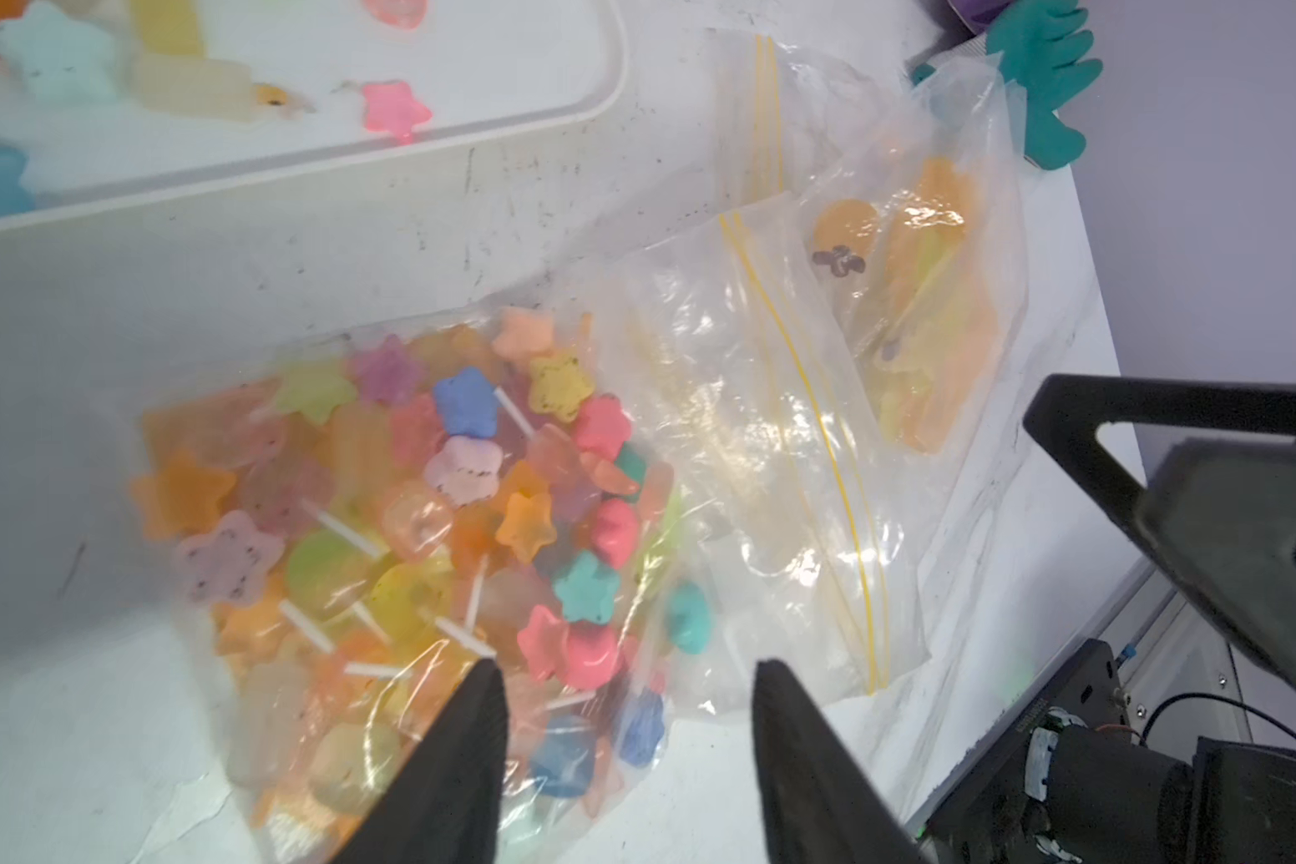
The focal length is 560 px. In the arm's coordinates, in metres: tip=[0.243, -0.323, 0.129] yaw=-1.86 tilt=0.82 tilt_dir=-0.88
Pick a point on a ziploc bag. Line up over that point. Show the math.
Ziploc bag: at (402, 497)
Where the gripper would land: (476, 597)
Offset right in the image ≈ -0.024 m
Offset up in the image ≈ 0.029 m
Image right, in the arm's axes = (cos(yaw), sin(yaw)) = (cos(-1.86), sin(-1.86)) = (-0.285, -0.958)
Image up, in the arm's axes = (-sin(yaw), cos(yaw)) = (0.958, -0.285)
Move = offset right × image right + offset up × image up = -0.024 × (-0.285, -0.958) + 0.029 × (0.958, -0.285) = (0.035, 0.015) m
Target = tip + move = (0.243, -0.323) + (0.035, 0.015) = (0.278, -0.308) m
Length of the move = √(0.035² + 0.015²) = 0.038 m
Lined up before moving (within 0.02 m)? 0.038 ≥ 0.02, so no
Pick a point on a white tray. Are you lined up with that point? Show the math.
White tray: at (513, 58)
Where the gripper would land: (476, 597)
Offset right in the image ≈ 0.004 m
Offset up in the image ≈ 0.183 m
Image right, in the arm's axes = (cos(yaw), sin(yaw)) = (cos(-1.86), sin(-1.86)) = (-0.285, -0.958)
Image up, in the arm's axes = (-sin(yaw), cos(yaw)) = (0.958, -0.285)
Move = offset right × image right + offset up × image up = 0.004 × (-0.285, -0.958) + 0.183 × (0.958, -0.285) = (0.174, -0.056) m
Target = tip + move = (0.243, -0.323) + (0.174, -0.056) = (0.417, -0.379) m
Length of the move = √(0.174² + (-0.056)²) = 0.183 m
Lined up (within 0.02 m)? 0.183 ≥ 0.02, so no
